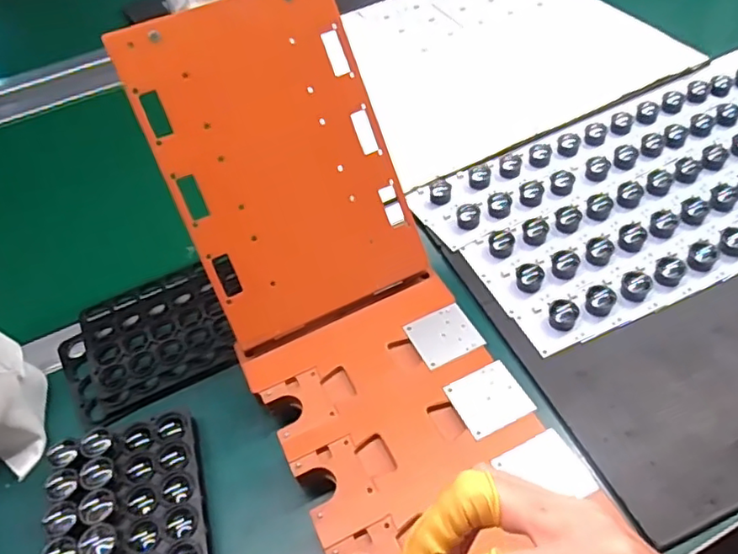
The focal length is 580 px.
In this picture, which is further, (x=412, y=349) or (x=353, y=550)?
(x=412, y=349)

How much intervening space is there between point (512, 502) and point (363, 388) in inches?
7.95

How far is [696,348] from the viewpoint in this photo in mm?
435

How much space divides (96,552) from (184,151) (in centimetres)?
26.4

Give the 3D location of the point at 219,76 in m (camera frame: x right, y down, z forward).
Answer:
(-0.105, -0.140, 0.403)

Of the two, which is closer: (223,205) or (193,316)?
(223,205)

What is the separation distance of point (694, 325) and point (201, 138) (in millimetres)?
396

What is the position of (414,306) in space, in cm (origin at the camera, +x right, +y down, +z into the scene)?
(3.6, 2.3, 45.3)

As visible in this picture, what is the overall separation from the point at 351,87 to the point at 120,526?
1.120ft

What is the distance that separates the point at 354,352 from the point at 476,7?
574 millimetres

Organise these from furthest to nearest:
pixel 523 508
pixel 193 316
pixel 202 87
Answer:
pixel 193 316 > pixel 202 87 > pixel 523 508

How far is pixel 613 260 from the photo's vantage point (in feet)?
1.617

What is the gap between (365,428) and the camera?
0.392 m

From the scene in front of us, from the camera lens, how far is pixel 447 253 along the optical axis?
20.38 inches

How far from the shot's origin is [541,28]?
0.737 metres

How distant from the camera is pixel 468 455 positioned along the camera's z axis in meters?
0.372

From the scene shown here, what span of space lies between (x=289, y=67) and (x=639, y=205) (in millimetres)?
338

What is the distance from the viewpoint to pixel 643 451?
39.4 centimetres

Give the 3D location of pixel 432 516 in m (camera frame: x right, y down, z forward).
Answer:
(0.025, 0.093, 0.224)

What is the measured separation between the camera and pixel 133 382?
0.464 metres

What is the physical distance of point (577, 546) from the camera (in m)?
0.201

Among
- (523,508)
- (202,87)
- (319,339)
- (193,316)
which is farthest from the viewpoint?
(193,316)

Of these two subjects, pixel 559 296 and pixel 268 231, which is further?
pixel 559 296
